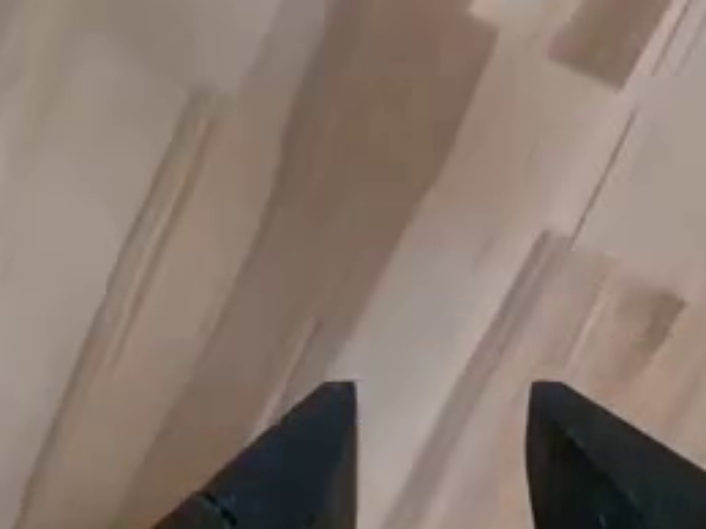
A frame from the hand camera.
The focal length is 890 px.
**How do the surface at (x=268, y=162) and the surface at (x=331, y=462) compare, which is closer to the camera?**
the surface at (x=331, y=462)

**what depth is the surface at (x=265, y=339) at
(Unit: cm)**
25.1 cm

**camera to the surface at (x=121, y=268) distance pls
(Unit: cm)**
25.1 cm

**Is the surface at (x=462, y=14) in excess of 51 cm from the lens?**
no

